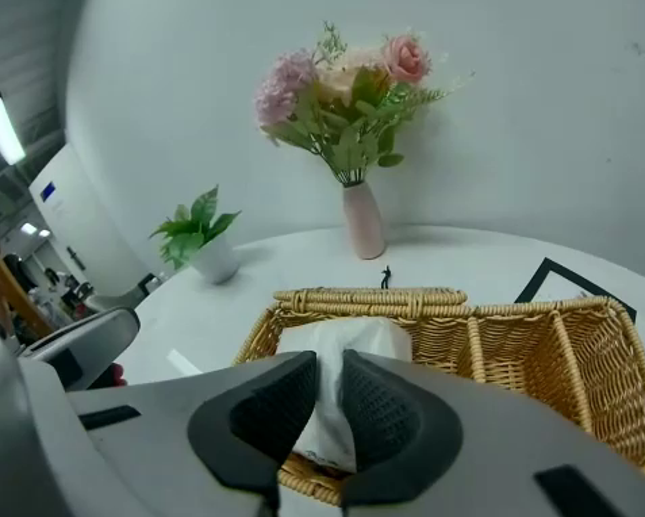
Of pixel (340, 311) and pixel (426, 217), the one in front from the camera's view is pixel (340, 311).
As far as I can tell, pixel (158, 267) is 117.1 cm from the camera.
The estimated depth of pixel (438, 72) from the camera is 20.3 cm.
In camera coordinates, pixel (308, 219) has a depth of 48.3 cm.
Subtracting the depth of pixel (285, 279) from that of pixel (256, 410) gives -32.4 cm.
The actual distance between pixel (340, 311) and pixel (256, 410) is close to 12.4 cm.
